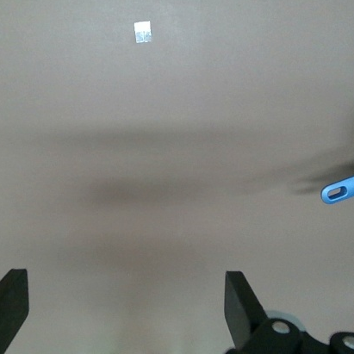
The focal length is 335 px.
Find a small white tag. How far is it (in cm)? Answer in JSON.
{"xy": [142, 31], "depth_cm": 51.6}
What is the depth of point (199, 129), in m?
0.554
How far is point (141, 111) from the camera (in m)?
0.547
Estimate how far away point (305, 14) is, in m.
0.511
